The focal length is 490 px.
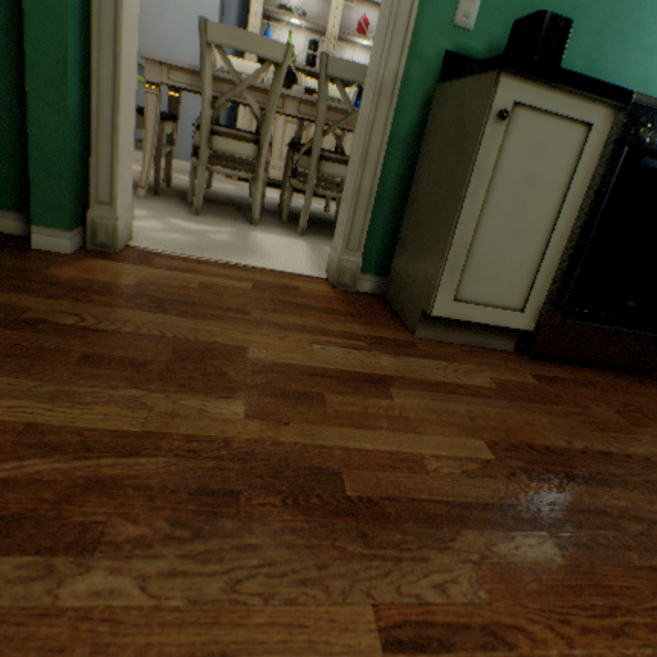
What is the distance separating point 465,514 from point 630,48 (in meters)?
2.01

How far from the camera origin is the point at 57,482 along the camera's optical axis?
2.57ft

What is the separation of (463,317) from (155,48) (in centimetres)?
415

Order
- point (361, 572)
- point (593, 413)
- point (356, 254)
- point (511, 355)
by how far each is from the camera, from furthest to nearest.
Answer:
point (356, 254) → point (511, 355) → point (593, 413) → point (361, 572)

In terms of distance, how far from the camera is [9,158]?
1824 mm

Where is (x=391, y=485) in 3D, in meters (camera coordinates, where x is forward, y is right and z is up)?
(0.92, 0.13, -0.30)

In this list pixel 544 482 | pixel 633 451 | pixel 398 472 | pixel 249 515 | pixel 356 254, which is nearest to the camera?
pixel 249 515

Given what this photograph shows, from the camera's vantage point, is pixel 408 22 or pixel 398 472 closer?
pixel 398 472

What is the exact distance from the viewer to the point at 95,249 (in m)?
1.94

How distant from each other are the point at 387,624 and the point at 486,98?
1.39 m

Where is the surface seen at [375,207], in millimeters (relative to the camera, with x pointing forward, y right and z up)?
(2027, 200, 493)

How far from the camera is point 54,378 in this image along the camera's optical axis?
106 cm

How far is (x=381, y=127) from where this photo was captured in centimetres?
190

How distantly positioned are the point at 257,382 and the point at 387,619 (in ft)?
2.19

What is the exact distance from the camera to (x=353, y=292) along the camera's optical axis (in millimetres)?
2115

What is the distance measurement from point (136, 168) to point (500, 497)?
4.17 metres

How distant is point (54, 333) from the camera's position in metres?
1.24

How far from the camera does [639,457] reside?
1.21m

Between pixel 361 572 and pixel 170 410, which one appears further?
pixel 170 410

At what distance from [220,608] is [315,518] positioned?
22 centimetres

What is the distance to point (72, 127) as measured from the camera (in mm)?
1713

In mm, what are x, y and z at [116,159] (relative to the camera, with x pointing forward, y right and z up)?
(1844, -747, 597)

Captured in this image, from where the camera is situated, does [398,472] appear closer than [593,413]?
Yes
